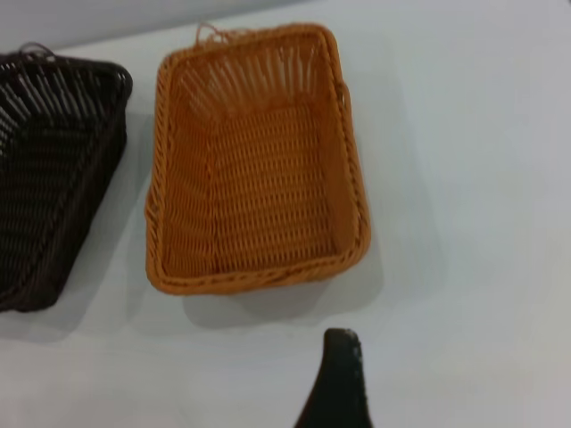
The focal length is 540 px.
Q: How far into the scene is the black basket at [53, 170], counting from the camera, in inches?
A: 25.4 in or so.
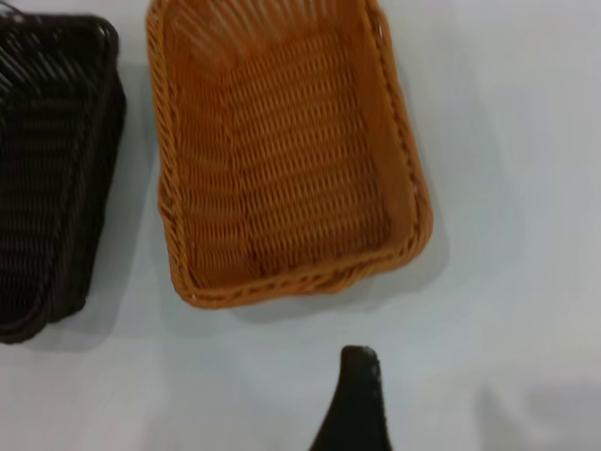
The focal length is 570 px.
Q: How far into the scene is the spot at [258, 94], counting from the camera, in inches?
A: 21.0 in or so.
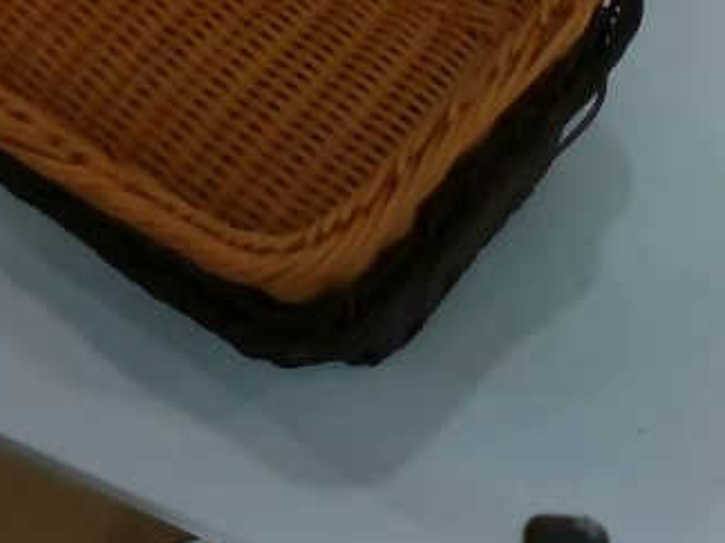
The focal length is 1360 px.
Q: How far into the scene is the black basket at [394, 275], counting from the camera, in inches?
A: 16.3 in or so.
